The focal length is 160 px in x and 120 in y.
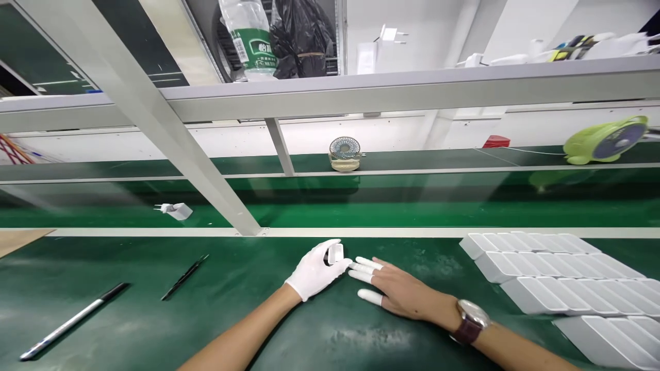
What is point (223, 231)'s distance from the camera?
51.1 centimetres

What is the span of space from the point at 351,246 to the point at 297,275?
0.167 metres

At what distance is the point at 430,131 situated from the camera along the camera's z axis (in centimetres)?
216.0

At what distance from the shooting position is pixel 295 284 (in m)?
0.301

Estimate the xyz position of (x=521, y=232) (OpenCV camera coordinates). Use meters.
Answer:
(0.463, 0.149, 0.394)

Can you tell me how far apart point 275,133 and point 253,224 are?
1.569 feet

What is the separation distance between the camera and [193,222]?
63.7cm

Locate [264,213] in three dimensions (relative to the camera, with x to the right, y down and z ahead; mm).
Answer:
(-233, 120, 549)

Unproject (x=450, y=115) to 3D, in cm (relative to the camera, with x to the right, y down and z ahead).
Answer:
(121.8, -98.5, 167.0)

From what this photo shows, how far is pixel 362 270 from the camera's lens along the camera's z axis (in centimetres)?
35.1

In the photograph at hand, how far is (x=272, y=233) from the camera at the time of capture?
1.634 feet

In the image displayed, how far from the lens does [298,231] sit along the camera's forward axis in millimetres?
503

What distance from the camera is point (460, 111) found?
161.5 centimetres

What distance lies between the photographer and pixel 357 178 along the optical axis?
97.0 centimetres
